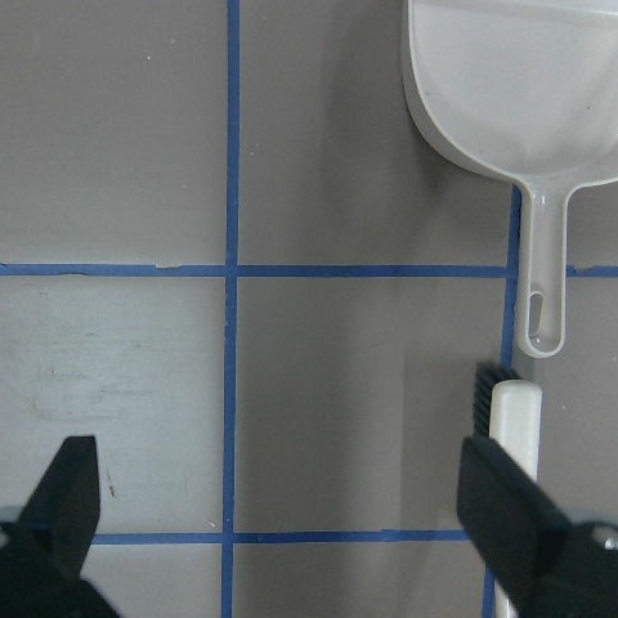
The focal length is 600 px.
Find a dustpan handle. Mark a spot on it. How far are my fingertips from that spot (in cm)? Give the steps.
Where the fingertips would meet: at (277, 453), depth ~ 15.9 cm
Dustpan handle: at (542, 243), depth ~ 43.3 cm
Ahead = object depth - fingertip depth = 43.3 - 15.9 = 27.4 cm
Right of the fingertips ~ 21.0 cm
Down from the fingertips ~ -8.4 cm
Straight-line distance = sqrt(ahead**2 + right**2 + down**2) = sqrt(27.4**2 + 21.0**2 + (-8.4)**2) = 35.5 cm
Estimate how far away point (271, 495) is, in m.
0.532
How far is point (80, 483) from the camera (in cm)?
12.8
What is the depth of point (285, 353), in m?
0.517
